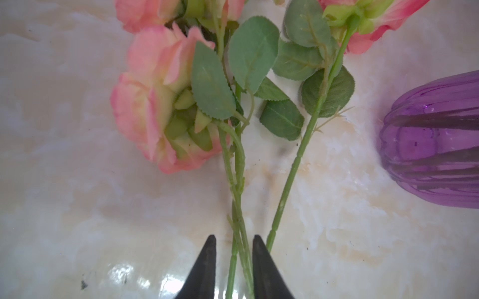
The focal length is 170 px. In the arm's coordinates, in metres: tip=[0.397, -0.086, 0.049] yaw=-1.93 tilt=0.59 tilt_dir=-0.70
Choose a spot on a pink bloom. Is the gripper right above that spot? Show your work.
Pink bloom: at (148, 88)
Going straight down, the gripper lands at: (220, 222)
Gap right in the image ≈ -0.042 m
Gap up in the image ≈ 0.075 m
Image right, in the arm's axes = (cos(yaw), sin(yaw)) = (cos(-1.93), sin(-1.93)) = (-0.352, -0.936)
Image up, in the arm's axes = (-sin(yaw), cos(yaw)) = (0.936, -0.352)
Move = gap right * image right + gap up * image up = -0.042 * (-0.352, -0.936) + 0.075 * (0.936, -0.352) = (0.085, 0.013) m
New position = tip + move = (0.397, -0.086) + (0.085, 0.013) = (0.482, -0.073) m
Distance to move = sqrt(0.085^2 + 0.013^2) = 0.086 m
Lined up (within 0.02 m)? 0.086 >= 0.02, so no
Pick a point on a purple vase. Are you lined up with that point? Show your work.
Purple vase: at (429, 132)
Going straight down, the gripper lands at: (220, 222)
Gap right in the image ≈ 0.155 m
Gap up in the image ≈ 0.065 m
Image right, in the arm's axes = (cos(yaw), sin(yaw)) = (cos(-1.93), sin(-1.93)) = (-0.352, -0.936)
Image up, in the arm's axes = (-sin(yaw), cos(yaw)) = (0.936, -0.352)
Move = gap right * image right + gap up * image up = 0.155 * (-0.352, -0.936) + 0.065 * (0.936, -0.352) = (0.006, -0.168) m
New position = tip + move = (0.397, -0.086) + (0.006, -0.168) = (0.403, -0.254) m
Distance to move = sqrt(0.006^2 + (-0.168)^2) = 0.168 m
Lined up (within 0.02 m)? 0.168 >= 0.02, so no
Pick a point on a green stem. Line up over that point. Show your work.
Green stem: at (353, 22)
Going straight down, the gripper lands at: (220, 222)
Gap right in the image ≈ 0.106 m
Gap up in the image ≈ 0.153 m
Image right, in the arm's axes = (cos(yaw), sin(yaw)) = (cos(-1.93), sin(-1.93)) = (-0.352, -0.936)
Image up, in the arm's axes = (-sin(yaw), cos(yaw)) = (0.936, -0.352)
Move = gap right * image right + gap up * image up = 0.106 * (-0.352, -0.936) + 0.153 * (0.936, -0.352) = (0.106, -0.153) m
New position = tip + move = (0.397, -0.086) + (0.106, -0.153) = (0.503, -0.239) m
Distance to move = sqrt(0.106^2 + (-0.153)^2) = 0.186 m
Lined up before the move (within 0.02 m)? 0.186 >= 0.02, so no
